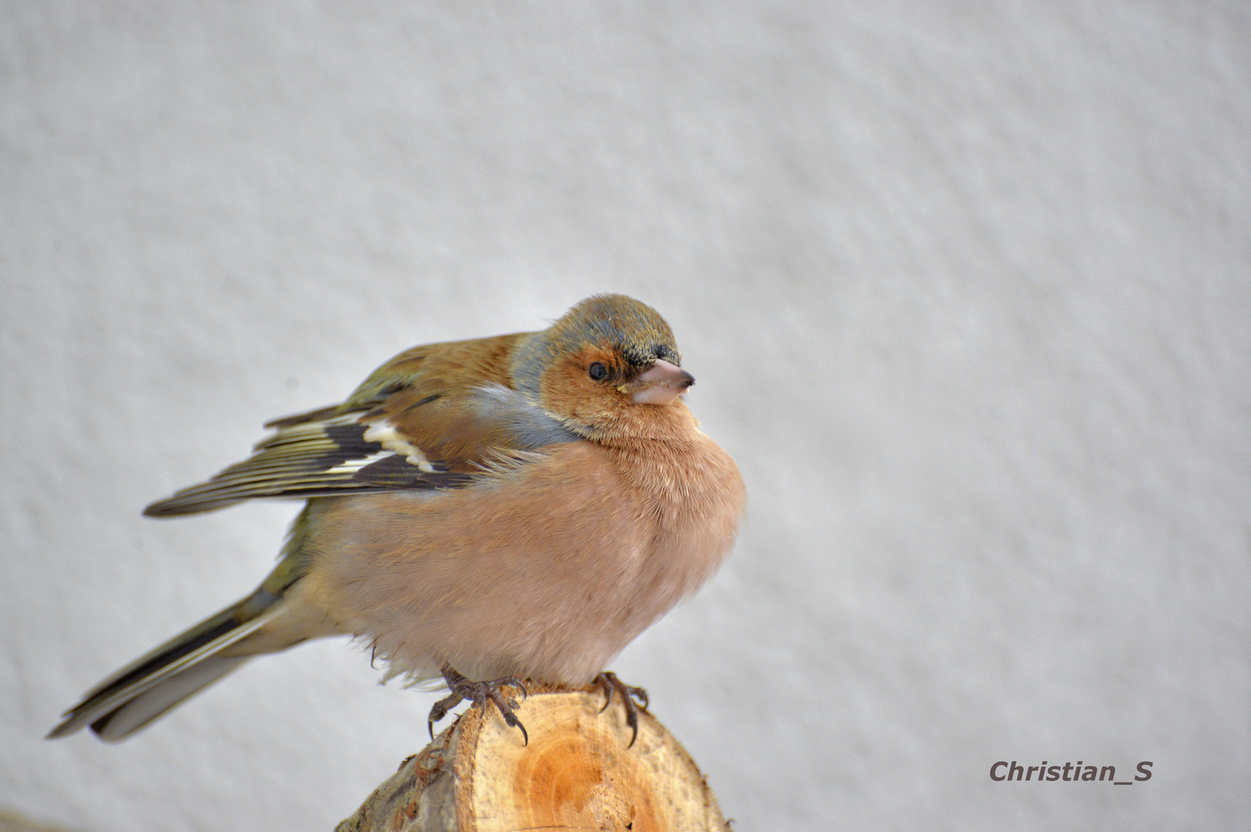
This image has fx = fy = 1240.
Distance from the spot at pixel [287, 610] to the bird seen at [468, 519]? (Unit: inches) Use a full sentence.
The real-world distance between the bird seen at [468, 519] and the spot at pixel [287, 610] is approximately 1.9 inches.
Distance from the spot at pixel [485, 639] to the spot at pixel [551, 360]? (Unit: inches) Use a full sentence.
The real-world distance between the spot at pixel [551, 360] and the spot at pixel [485, 639] is approximately 2.3 inches.
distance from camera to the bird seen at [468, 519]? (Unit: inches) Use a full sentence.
The camera is separated from the bird seen at [468, 519] by 9.1 inches.
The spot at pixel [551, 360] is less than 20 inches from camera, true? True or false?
True
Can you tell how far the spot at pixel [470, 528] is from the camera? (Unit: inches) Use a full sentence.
The estimated depth of the spot at pixel [470, 528] from the camera is 9.0 inches.
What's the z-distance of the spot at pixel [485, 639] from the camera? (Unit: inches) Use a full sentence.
The distance from the camera to the spot at pixel [485, 639] comes out to 9.0 inches.
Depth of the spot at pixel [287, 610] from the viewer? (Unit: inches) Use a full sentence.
The z-distance from the camera to the spot at pixel [287, 610] is 9.9 inches.
